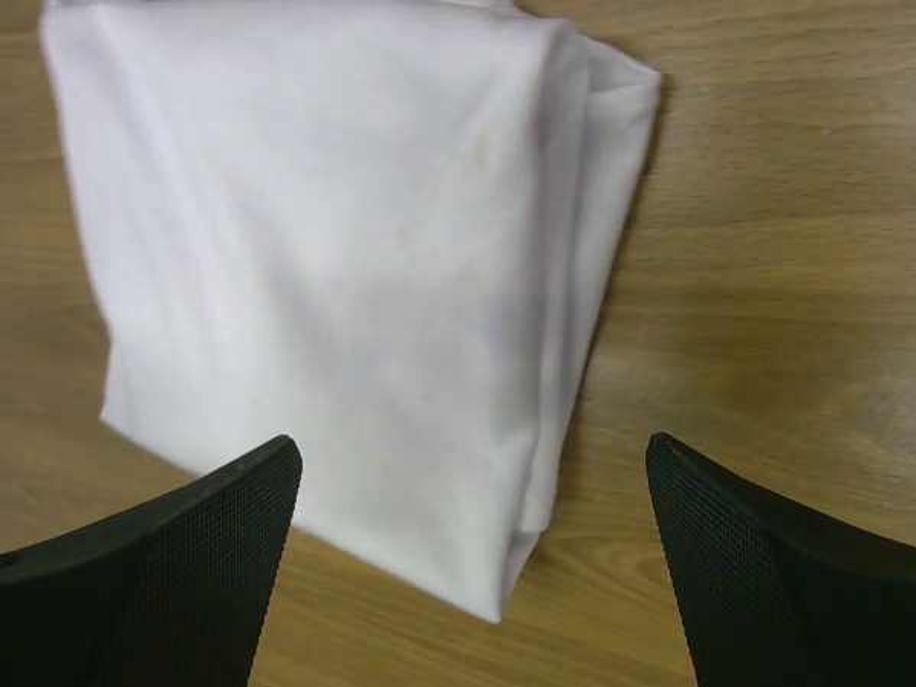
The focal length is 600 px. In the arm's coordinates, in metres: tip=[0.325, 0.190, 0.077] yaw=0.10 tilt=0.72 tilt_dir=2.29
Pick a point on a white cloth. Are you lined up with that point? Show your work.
White cloth: pixel (352, 207)
Spot straight below the gripper: (548, 387)
Gap right in the image ~ -0.063 m
Gap up in the image ~ 0.056 m
Image right, in the arm's axes = (cos(yaw), sin(yaw)) = (cos(0.10), sin(0.10)) = (0.995, 0.100)
Image up, in the arm's axes = (-sin(yaw), cos(yaw)) = (-0.100, 0.995)
Move = gap right * image right + gap up * image up = -0.063 * (0.995, 0.100) + 0.056 * (-0.100, 0.995) = (-0.068, 0.049) m
Goal = tip + move = (0.325, 0.190) + (-0.068, 0.049) = (0.257, 0.239) m
Distance to move = sqrt((-0.068)**2 + 0.049**2) = 0.084 m
Lined up (within 0.02 m)? 0.084 >= 0.02, so no
